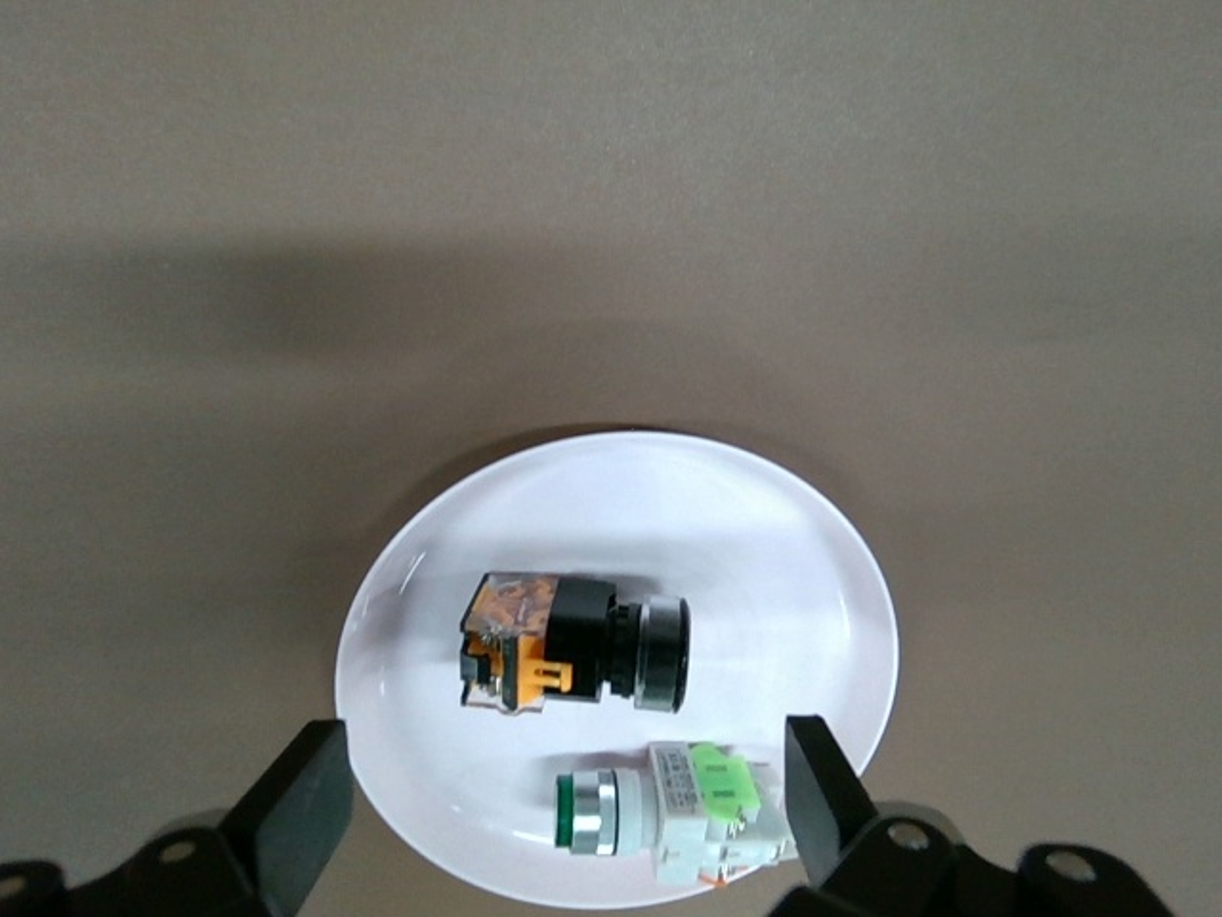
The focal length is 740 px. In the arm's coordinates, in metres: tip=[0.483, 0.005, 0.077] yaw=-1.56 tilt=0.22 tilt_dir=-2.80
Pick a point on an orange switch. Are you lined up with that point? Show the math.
Orange switch: pixel (573, 644)
Going straight down, the gripper lands at: (561, 608)
Error right in the picture ~ 0.003 m
Error up in the picture ~ -0.008 m
Picture right, in the arm's axes = (cos(yaw), sin(yaw)) = (cos(-1.56), sin(-1.56)) = (0.011, -1.000)
Picture up, in the arm's axes = (-sin(yaw), cos(yaw)) = (1.000, 0.011)
Move = error right * picture right + error up * picture up = 0.003 * (0.011, -1.000) + (-0.008) * (1.000, 0.011) = (-0.008, -0.003) m
New position = tip + move = (0.483, 0.005) + (-0.008, -0.003) = (0.475, 0.002) m
Length of the move = sqrt((-0.008)**2 + (-0.003)**2) = 0.009 m
Lined up (within 0.02 m)? 0.009 < 0.02, so yes
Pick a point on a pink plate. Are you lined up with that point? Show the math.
Pink plate: pixel (764, 572)
Going straight down, the gripper lands at: (561, 608)
Error right in the picture ~ 0.068 m
Error up in the picture ~ -0.006 m, ignoring height (the point only appears above the landing spot because of the viewpoint)
Picture right, in the arm's axes = (cos(yaw), sin(yaw)) = (cos(-1.56), sin(-1.56)) = (0.011, -1.000)
Picture up, in the arm's axes = (-sin(yaw), cos(yaw)) = (1.000, 0.011)
Move = error right * picture right + error up * picture up = 0.068 * (0.011, -1.000) + (-0.006) * (1.000, 0.011) = (-0.005, -0.068) m
New position = tip + move = (0.483, 0.005) + (-0.005, -0.068) = (0.478, -0.063) m
Length of the move = sqrt((-0.005)**2 + (-0.068)**2) = 0.068 m
Lined up (within 0.02 m)? 0.068 >= 0.02, so no
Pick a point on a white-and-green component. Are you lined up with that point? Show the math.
White-and-green component: pixel (678, 812)
Going straight down, the gripper lands at: (561, 608)
Error right in the picture ~ 0.036 m
Error up in the picture ~ -0.079 m
Picture right, in the arm's axes = (cos(yaw), sin(yaw)) = (cos(-1.56), sin(-1.56)) = (0.011, -1.000)
Picture up, in the arm's axes = (-sin(yaw), cos(yaw)) = (1.000, 0.011)
Move = error right * picture right + error up * picture up = 0.036 * (0.011, -1.000) + (-0.079) * (1.000, 0.011) = (-0.079, -0.037) m
New position = tip + move = (0.483, 0.005) + (-0.079, -0.037) = (0.404, -0.032) m
Length of the move = sqrt((-0.079)**2 + (-0.037)**2) = 0.087 m
Lined up (within 0.02 m)? 0.087 >= 0.02, so no
